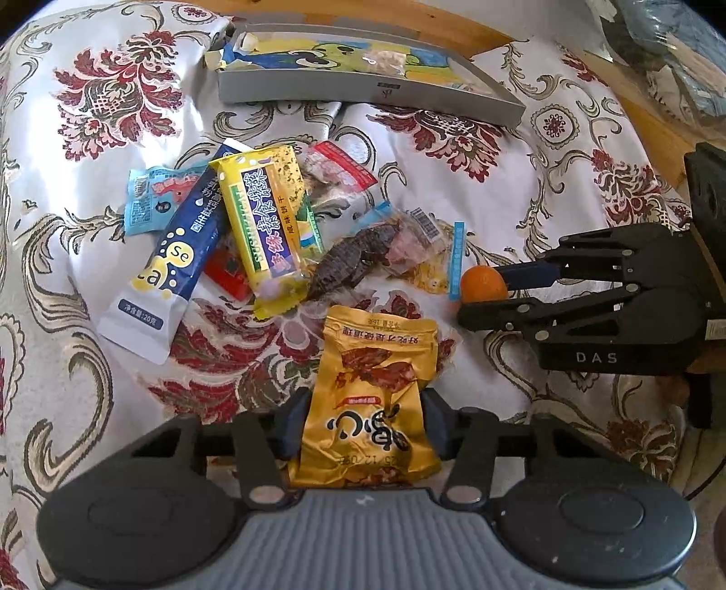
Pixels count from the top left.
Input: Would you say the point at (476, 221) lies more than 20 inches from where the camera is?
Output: no
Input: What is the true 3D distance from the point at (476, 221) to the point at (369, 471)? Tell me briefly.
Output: Approximately 9.4 inches.
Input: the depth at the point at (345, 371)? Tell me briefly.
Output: Roughly 5.9 inches.
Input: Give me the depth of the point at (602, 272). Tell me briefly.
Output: About 6.8 inches.
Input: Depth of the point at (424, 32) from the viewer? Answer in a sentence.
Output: The camera is 16.4 inches from the point at (424, 32).
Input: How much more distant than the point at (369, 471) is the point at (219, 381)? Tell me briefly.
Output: By about 1.2 inches.
